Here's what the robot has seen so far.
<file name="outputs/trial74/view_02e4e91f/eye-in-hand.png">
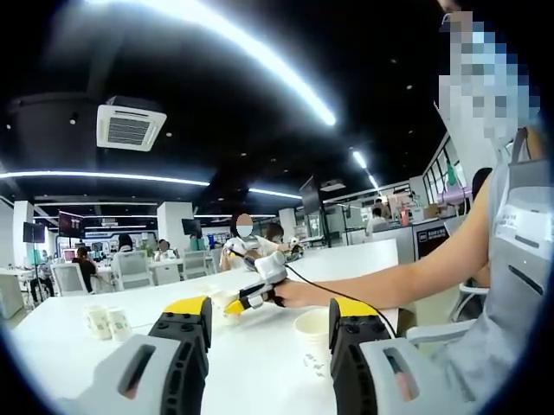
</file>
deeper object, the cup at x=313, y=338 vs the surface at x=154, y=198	surface at x=154, y=198
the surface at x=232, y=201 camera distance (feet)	19
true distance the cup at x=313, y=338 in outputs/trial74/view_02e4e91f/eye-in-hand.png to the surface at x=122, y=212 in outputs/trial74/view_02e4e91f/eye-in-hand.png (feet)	24
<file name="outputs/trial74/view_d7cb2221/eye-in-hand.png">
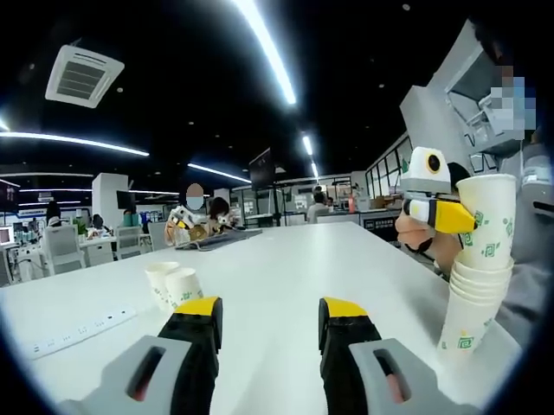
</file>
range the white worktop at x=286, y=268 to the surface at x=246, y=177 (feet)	18
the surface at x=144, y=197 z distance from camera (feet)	17
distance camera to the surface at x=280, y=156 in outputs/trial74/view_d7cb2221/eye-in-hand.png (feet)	17
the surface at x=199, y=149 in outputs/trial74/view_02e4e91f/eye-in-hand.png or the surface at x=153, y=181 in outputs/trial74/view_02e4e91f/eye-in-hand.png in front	surface at x=199, y=149 in outputs/trial74/view_02e4e91f/eye-in-hand.png
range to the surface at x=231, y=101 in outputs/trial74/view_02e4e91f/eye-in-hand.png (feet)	7
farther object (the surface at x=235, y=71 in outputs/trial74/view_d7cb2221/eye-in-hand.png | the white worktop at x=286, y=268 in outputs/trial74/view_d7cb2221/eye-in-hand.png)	surface at x=235, y=71 in outputs/trial74/view_d7cb2221/eye-in-hand.png
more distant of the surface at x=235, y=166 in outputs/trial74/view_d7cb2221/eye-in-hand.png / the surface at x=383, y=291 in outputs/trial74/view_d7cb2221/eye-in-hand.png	surface at x=235, y=166 in outputs/trial74/view_d7cb2221/eye-in-hand.png
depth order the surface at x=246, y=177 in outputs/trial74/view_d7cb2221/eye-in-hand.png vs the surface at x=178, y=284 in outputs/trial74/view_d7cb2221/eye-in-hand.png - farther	surface at x=246, y=177 in outputs/trial74/view_d7cb2221/eye-in-hand.png
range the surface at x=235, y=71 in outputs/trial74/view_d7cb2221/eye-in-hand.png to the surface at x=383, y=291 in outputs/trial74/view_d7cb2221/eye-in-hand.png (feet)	8
